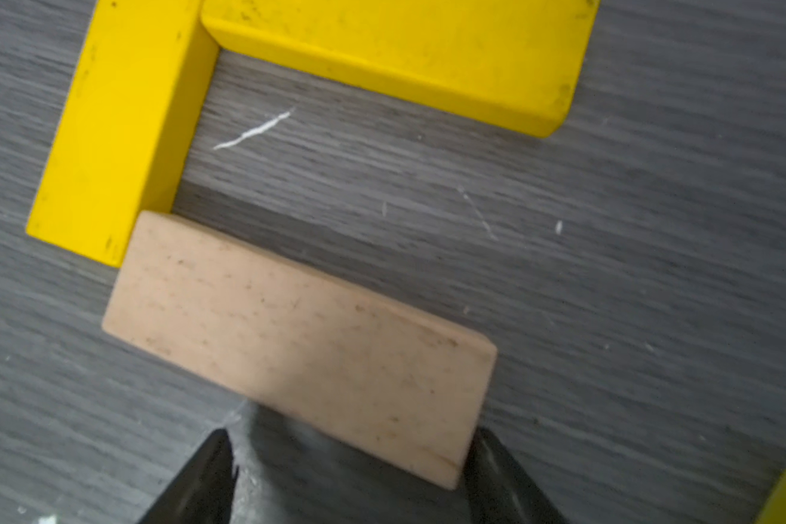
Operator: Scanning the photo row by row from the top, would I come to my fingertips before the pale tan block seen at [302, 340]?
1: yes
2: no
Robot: 2
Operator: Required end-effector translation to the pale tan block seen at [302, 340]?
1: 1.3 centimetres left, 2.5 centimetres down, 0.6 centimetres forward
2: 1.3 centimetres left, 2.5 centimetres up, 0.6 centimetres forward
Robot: 2
